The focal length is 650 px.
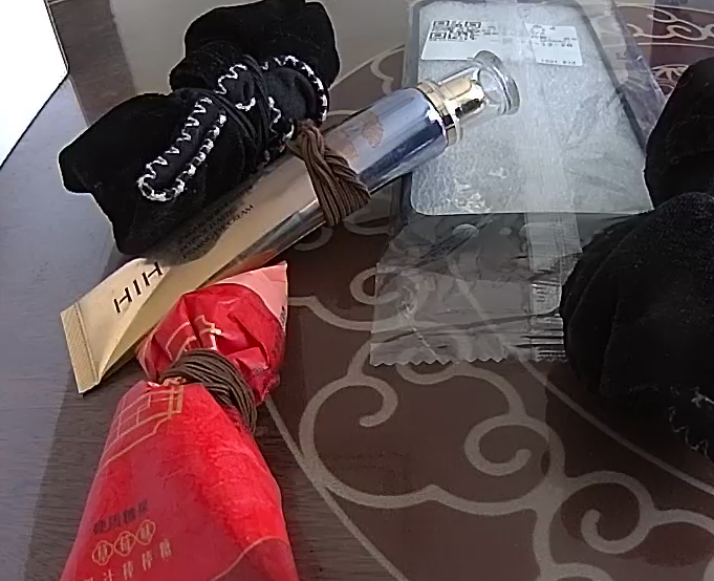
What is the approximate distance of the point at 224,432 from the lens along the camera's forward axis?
0.296ft

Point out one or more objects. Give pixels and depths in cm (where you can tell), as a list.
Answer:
- silver-blue tube (373, 149): 16.2 cm
- clear plastic bag (520, 117)
- red snack packet (164, 547): 7.2 cm

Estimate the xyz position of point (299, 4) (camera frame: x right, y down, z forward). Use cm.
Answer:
(-2.2, -9.4, 19.8)

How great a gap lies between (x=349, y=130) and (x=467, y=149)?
0.039m

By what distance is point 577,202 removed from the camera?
16.3cm

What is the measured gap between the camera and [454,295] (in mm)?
155

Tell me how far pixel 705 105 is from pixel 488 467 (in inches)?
3.73

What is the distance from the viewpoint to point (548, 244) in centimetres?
15.8

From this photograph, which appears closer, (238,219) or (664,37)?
(238,219)

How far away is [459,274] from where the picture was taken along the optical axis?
0.520 ft

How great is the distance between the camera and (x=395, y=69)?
248mm

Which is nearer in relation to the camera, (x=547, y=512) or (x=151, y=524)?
(x=151, y=524)

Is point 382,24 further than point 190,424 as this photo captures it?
Yes

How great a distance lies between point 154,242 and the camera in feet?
0.558

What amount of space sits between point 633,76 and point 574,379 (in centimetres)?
13.2

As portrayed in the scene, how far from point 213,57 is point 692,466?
0.166 meters

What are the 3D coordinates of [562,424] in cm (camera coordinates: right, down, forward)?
(4.3, 2.8, 13.0)

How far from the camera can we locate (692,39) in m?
0.260
